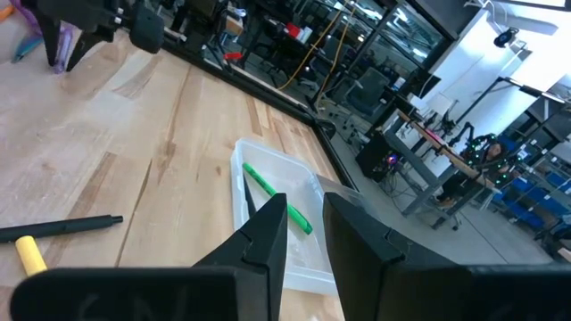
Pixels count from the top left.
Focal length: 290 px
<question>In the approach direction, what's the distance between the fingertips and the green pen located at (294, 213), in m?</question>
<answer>Estimated 0.235 meters.</answer>
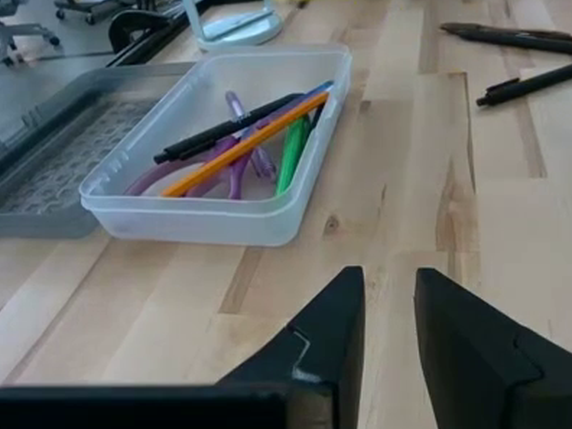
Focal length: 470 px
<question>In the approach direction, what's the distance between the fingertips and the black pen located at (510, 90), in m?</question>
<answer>Estimated 0.271 meters.</answer>
